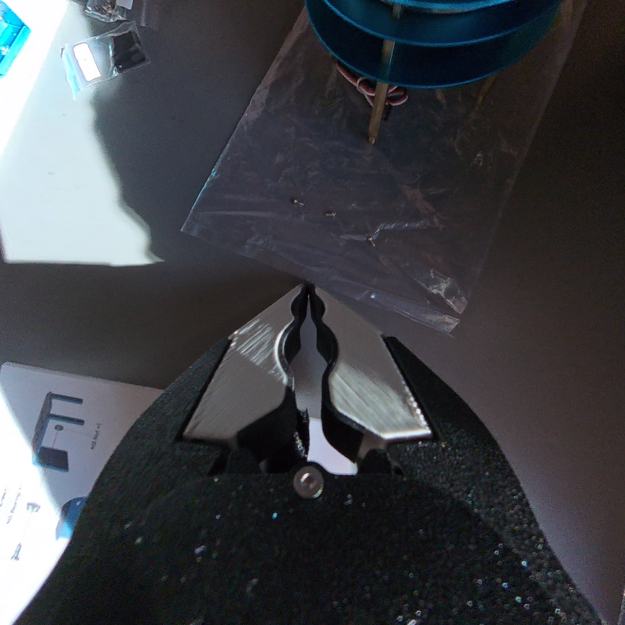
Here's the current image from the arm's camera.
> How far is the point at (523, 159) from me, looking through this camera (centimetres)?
Around 15.9 centimetres
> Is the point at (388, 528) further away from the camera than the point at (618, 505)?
No
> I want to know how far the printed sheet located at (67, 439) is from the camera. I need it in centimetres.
Around 15.2 centimetres
